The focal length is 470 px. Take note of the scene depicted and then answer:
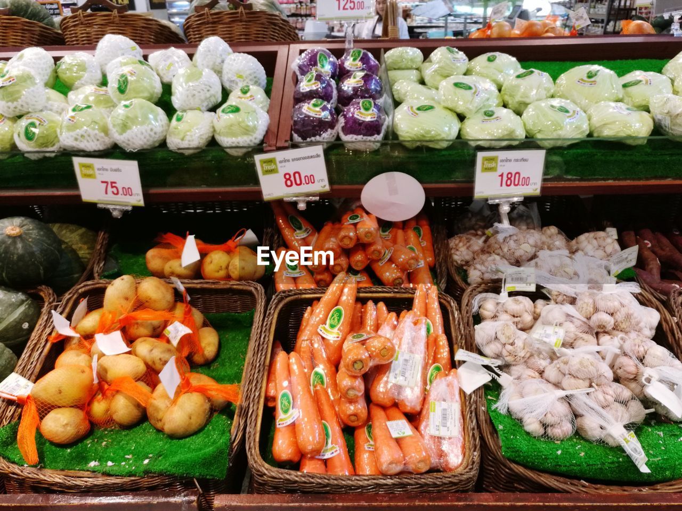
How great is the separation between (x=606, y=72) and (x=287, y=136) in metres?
1.15

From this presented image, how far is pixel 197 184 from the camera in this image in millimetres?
1446

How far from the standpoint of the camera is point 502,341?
1.39 metres

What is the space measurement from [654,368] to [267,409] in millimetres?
1104

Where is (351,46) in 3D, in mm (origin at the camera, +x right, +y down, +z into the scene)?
(42, -849, 1909)

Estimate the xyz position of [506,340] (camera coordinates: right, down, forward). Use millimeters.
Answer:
(487, 252, 1385)

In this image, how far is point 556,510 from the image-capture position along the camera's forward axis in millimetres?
1052

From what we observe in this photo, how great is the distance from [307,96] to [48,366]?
3.87 feet

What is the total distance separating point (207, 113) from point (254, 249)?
1.88 feet

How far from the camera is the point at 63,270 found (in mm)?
1752

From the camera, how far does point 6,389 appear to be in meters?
1.33

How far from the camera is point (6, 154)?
1428mm

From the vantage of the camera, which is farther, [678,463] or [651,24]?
[651,24]

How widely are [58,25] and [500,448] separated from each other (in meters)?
3.26

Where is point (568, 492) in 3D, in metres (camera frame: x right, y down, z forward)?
(0.54, 0.57, 1.12)

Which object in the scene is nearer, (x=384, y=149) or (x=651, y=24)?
(x=384, y=149)

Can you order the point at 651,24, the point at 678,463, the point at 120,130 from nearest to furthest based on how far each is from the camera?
the point at 678,463 → the point at 120,130 → the point at 651,24

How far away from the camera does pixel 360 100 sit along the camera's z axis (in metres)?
1.46

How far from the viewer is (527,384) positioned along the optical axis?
51.6 inches

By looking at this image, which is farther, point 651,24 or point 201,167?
point 651,24

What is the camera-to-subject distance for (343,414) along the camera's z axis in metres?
1.29

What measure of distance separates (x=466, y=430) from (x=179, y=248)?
3.95 ft

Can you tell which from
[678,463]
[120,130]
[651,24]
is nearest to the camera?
[678,463]
